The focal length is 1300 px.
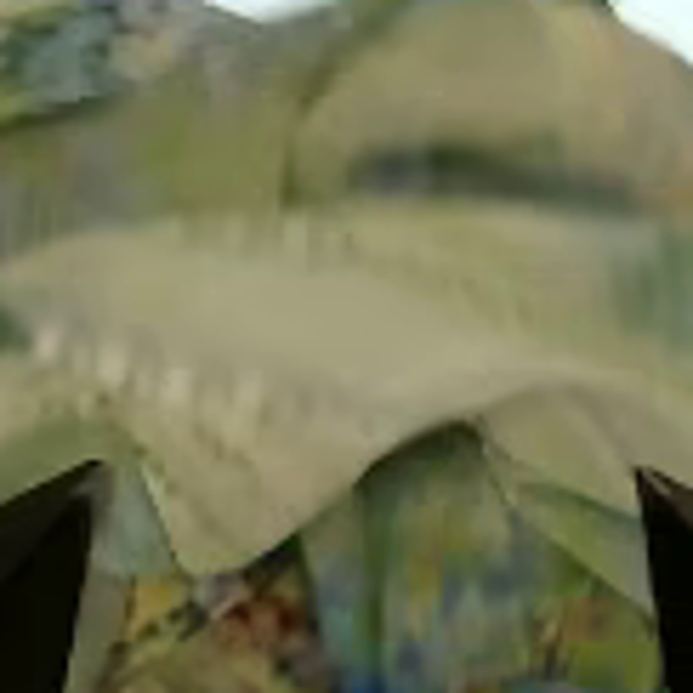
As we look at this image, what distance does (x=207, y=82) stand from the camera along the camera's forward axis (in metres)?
0.282

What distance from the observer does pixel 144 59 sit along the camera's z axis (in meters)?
0.285

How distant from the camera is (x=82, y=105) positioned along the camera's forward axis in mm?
286

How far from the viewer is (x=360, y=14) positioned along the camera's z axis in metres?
0.274

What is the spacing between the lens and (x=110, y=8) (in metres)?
0.286

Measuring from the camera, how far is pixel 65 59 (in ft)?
0.940
